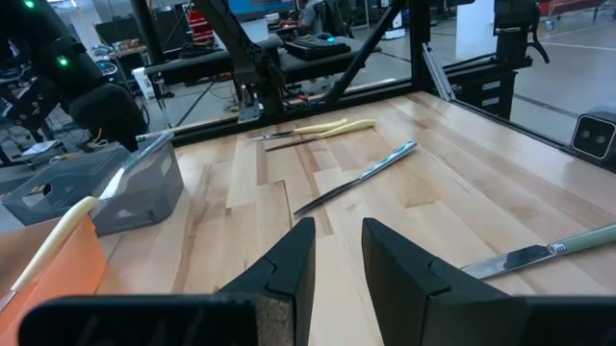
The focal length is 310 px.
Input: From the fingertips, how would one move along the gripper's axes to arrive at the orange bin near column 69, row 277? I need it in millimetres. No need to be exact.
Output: 239 millimetres left, 134 millimetres down and 145 millimetres forward
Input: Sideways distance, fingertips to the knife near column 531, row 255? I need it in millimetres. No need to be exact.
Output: 180 millimetres right
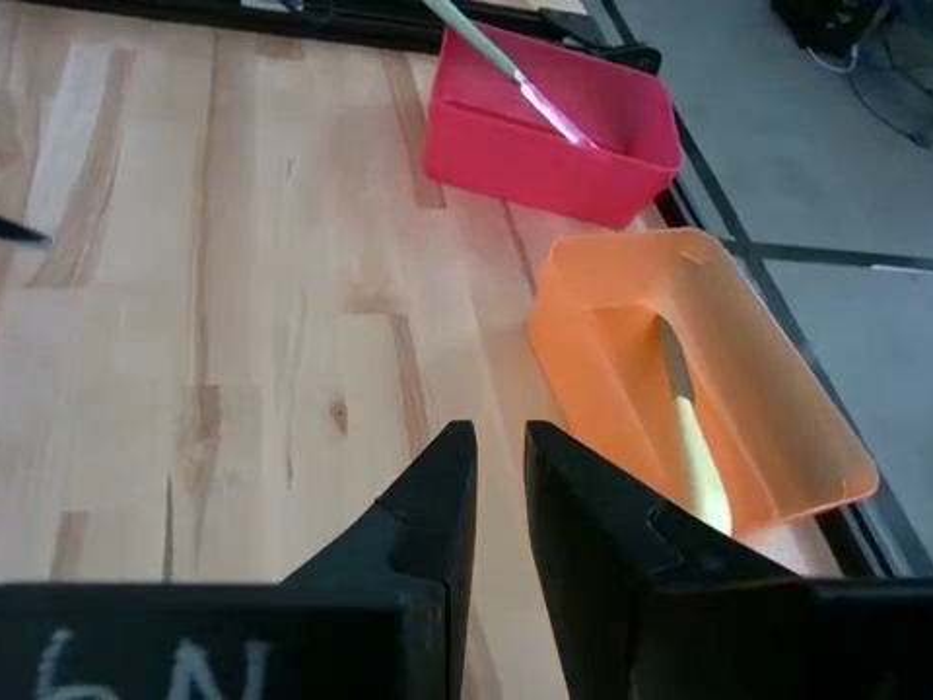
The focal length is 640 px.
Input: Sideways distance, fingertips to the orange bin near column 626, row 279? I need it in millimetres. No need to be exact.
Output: 104 millimetres right
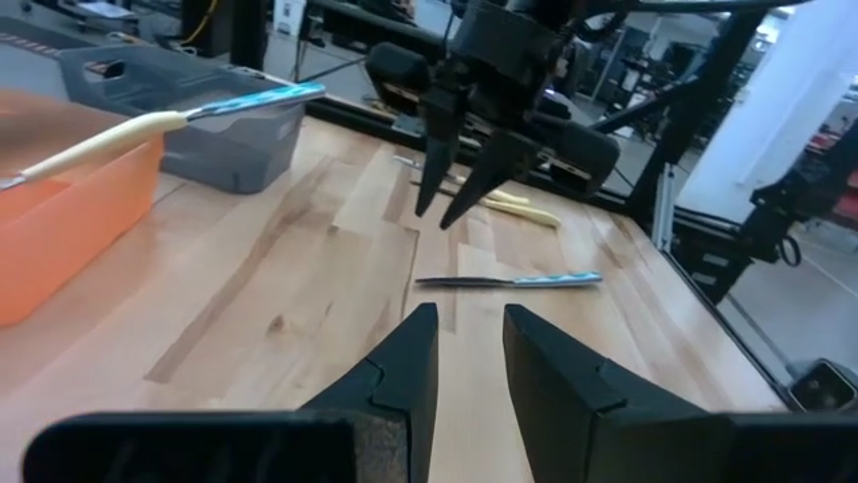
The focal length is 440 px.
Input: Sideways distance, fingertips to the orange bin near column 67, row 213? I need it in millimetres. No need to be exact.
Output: 220 millimetres left
